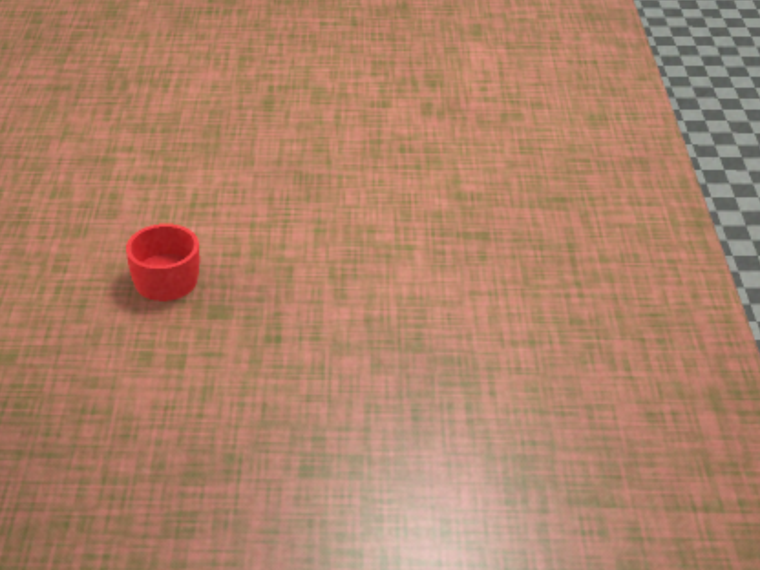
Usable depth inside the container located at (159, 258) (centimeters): 1.5
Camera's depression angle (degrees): 40
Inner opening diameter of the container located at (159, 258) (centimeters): 2.7
